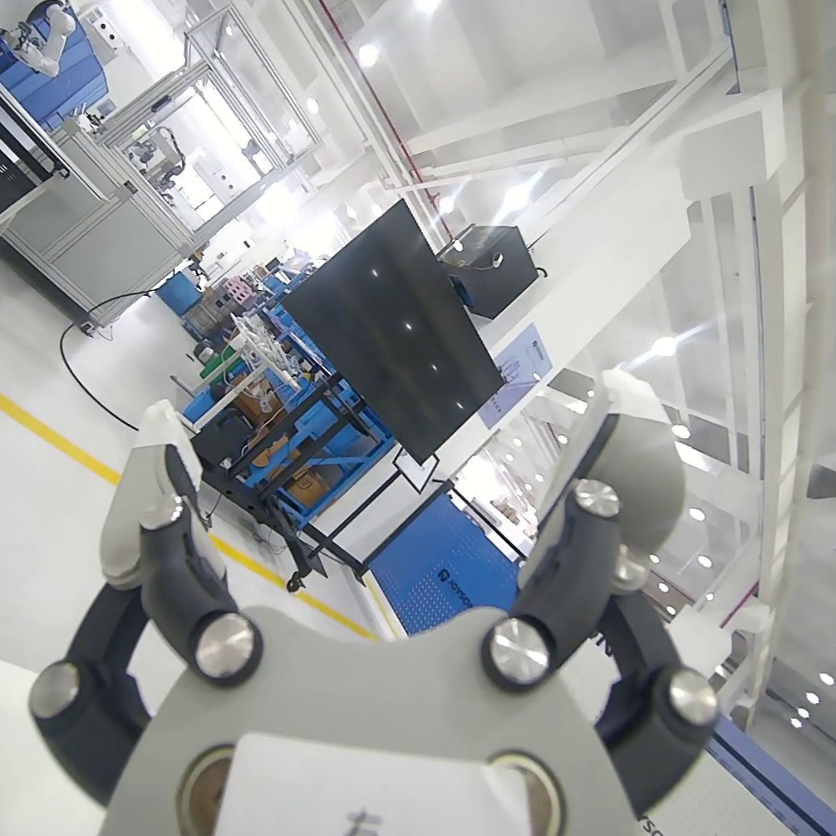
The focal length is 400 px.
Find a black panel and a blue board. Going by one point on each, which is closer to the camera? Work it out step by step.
Black panel: at (395, 333), depth ≈ 220.9 cm
Blue board: at (454, 574), depth ≈ 303.1 cm
Compare the depths: 220.9 < 303.1
Answer: black panel
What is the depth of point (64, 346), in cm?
208.3
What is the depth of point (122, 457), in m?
1.823
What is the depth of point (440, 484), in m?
3.629
